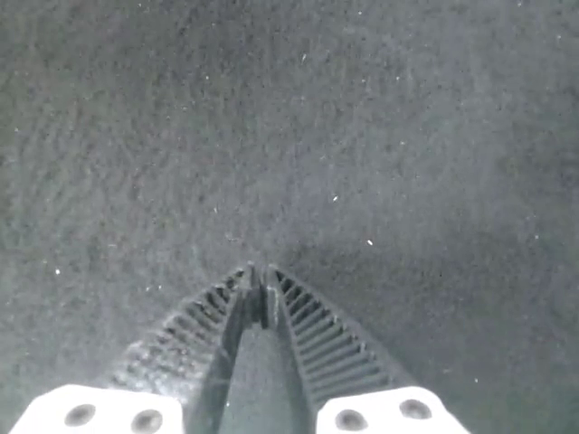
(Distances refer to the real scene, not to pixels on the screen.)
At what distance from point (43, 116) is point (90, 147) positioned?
0.070 feet

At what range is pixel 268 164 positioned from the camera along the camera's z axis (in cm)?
14.3

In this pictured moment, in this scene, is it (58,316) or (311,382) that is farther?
(58,316)

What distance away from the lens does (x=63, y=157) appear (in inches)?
6.02

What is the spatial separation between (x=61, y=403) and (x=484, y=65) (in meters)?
0.159

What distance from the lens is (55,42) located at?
15.2 centimetres

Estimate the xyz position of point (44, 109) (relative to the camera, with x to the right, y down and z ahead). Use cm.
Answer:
(-8.9, -3.8, 15.3)

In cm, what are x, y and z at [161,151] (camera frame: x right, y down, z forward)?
(-4.5, -2.2, 15.2)

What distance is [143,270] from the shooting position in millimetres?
140

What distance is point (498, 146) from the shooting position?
149mm

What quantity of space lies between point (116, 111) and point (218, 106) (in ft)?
0.124

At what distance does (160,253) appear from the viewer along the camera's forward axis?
0.462 ft

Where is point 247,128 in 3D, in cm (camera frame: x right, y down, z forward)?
(-1.4, -3.0, 15.0)

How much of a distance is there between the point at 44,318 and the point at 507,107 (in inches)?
6.96

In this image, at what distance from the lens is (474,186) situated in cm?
14.9

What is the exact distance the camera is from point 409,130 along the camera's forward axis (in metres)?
0.148

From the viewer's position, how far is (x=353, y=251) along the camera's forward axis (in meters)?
0.141

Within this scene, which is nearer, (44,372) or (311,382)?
(311,382)

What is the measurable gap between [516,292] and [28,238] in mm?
176
